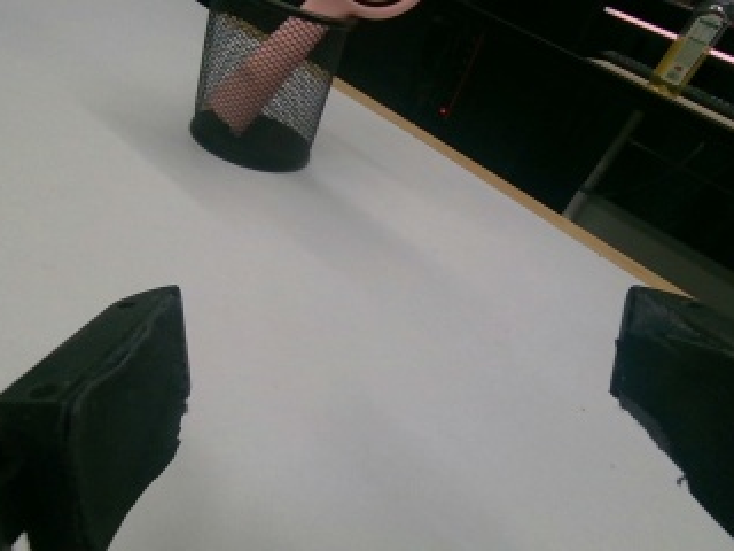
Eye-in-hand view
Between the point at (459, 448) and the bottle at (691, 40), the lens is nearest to the point at (459, 448).
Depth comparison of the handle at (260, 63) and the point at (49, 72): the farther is the point at (49, 72).
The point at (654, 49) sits 140.1 cm from the camera.
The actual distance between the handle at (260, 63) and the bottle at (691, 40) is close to 113.3 cm.
